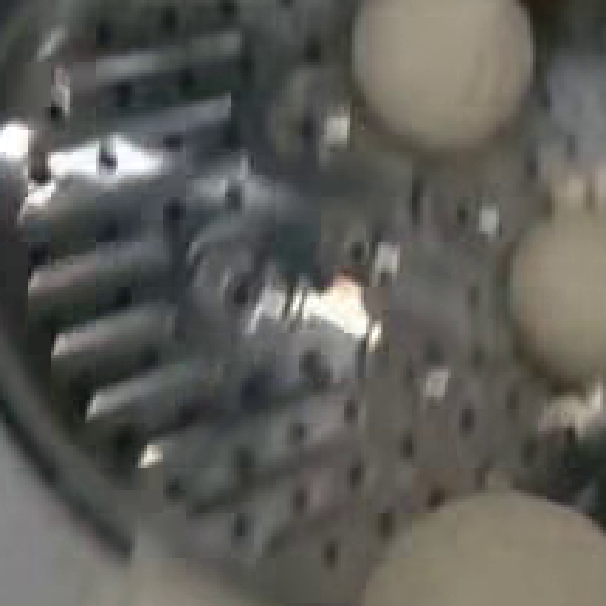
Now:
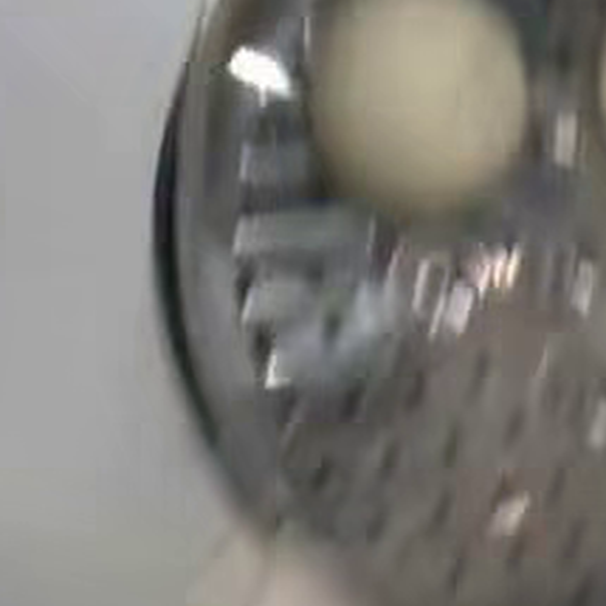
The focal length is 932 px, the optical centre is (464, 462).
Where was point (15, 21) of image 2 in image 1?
out of view
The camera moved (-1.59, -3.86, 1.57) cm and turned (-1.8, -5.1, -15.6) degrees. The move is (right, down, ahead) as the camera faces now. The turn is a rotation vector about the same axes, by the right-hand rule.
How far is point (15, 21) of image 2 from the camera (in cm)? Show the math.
Same point in image 1: out of view, so can't triangulate
Depth by eye ≈ 41.6 cm
